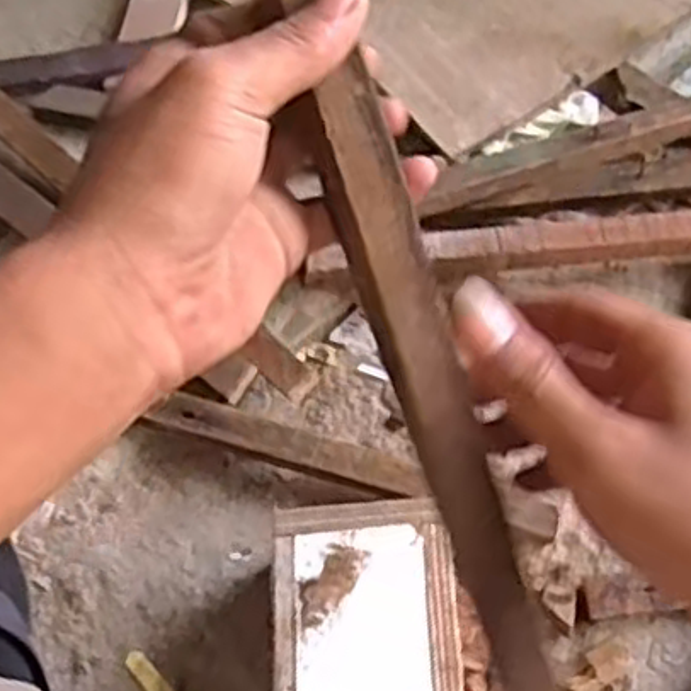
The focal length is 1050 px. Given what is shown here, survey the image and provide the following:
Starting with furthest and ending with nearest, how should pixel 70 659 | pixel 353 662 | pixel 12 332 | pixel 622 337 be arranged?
pixel 70 659
pixel 353 662
pixel 622 337
pixel 12 332

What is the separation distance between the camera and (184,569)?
817 mm

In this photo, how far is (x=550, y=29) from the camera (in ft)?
3.045

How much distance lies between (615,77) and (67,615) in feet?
2.148

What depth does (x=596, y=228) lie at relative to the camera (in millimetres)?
856

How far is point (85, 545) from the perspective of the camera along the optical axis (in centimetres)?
82.2

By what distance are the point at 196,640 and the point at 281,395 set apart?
20.4cm

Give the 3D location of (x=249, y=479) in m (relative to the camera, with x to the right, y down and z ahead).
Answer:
(-0.076, 0.106, 0.840)

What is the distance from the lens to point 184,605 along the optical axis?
2.656ft

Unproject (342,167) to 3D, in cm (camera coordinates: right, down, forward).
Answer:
(-0.1, -5.6, 33.3)

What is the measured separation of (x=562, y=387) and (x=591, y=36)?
0.707 m

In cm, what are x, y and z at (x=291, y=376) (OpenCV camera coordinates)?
(-4.2, 2.5, 83.4)

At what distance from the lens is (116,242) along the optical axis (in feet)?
0.912

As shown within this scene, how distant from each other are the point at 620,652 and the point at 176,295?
58.6cm

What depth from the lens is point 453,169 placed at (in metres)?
0.872

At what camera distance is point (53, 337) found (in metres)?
0.272

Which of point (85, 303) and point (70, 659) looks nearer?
point (85, 303)

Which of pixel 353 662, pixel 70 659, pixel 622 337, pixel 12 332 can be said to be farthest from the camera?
pixel 70 659

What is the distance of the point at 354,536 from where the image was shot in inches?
28.23

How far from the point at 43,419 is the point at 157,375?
0.113ft

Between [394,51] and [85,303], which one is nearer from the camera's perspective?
[85,303]

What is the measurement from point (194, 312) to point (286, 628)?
0.441 meters
